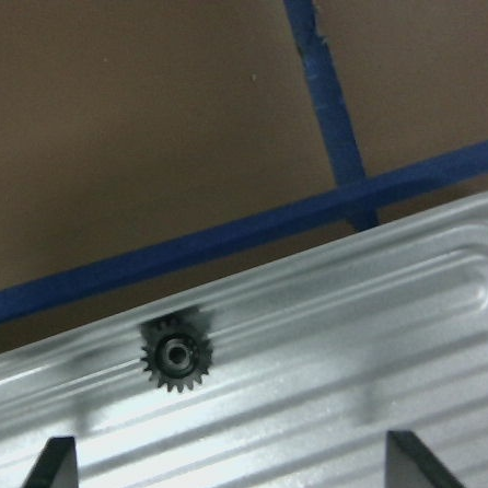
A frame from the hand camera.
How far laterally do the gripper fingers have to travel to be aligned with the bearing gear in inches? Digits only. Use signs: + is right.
-0.6
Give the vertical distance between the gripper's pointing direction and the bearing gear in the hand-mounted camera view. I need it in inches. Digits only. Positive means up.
+1.2
